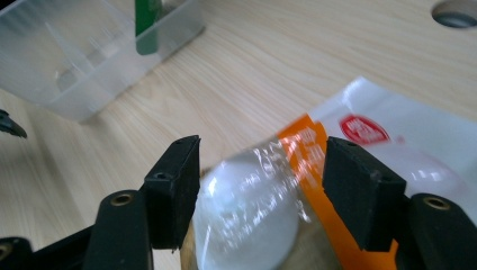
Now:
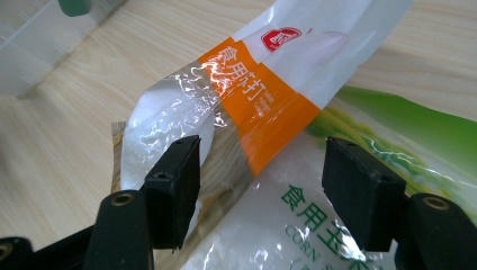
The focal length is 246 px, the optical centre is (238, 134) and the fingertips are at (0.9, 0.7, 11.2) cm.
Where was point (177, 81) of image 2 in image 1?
[256, 156]
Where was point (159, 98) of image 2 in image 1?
[237, 171]
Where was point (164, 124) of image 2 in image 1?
[242, 200]
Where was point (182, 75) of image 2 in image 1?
[262, 151]
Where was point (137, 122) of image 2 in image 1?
[215, 192]
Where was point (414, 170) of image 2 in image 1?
out of view
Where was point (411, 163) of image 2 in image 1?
out of view
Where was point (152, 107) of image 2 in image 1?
[230, 179]
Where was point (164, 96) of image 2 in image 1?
[243, 169]
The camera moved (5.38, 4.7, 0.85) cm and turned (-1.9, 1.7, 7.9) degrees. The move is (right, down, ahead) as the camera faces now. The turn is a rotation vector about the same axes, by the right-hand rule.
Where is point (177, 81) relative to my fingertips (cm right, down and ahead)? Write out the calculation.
Match in image 1: (256, 156)
Lens distortion: small
Without the rotation = (256, 156) rotated by (1.9, -1.7, -7.9) degrees = (251, 146)
Parallax in x = 251 − 177 = 74 px
Pixels from centre = 251 − 238 = 13 px
Depth = (focal length × move right − pixels from centre × move ahead) ÷ parallax = (246 × 5.38 − 13 × 0.85) ÷ 74 = (1323.48 − 11.05) ÷ 74 = 1312.43 ÷ 74 = 17.7 cm
Right of the camera = (x − centre x) × depth ÷ focal length = (177 − 238) × 17.7 ÷ 246 = -4.4 cm
Down from the camera = (y − centre y) × depth ÷ focal length = (81 − 134) × 17.7 ÷ 246 = -3.8 cm
Offset = (right, down, depth) − fingertips = (-4.4, -3.8, 17.7) − (0.9, 0.7, 11.2) = (-5.3, -4.5, 6.5) cm
If I closed now, would that point be between the fingertips? no
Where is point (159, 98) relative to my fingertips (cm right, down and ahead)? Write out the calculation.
Match in image 1: (237, 171)
Lens distortion: small
Without the rotation = (237, 171) rotated by (1.9, -1.7, -7.9) degrees = (234, 163)
Parallax in x = 234 − 159 = 75 px
Pixels from centre = 234 − 238 = -4 px
Depth = (focal length × move right − pixels from centre × move ahead) ÷ parallax = (246 × 5.38 − (-4) × 0.85) ÷ 75 = (1323.48 − (-3.4)) ÷ 75 = 1326.88 ÷ 75 = 17.7 cm
Right of the camera = (x − centre x) × depth ÷ focal length = (159 − 238) × 17.7 ÷ 246 = -5.7 cm
Down from the camera = (y − centre y) × depth ÷ focal length = (98 − 134) × 17.7 ÷ 246 = -2.6 cm
Offset = (right, down, depth) − fingertips = (-5.7, -2.6, 17.7) − (0.9, 0.7, 11.2) = (-6.6, -3.3, 6.5) cm
If I closed now, would that point be between the fingertips? no
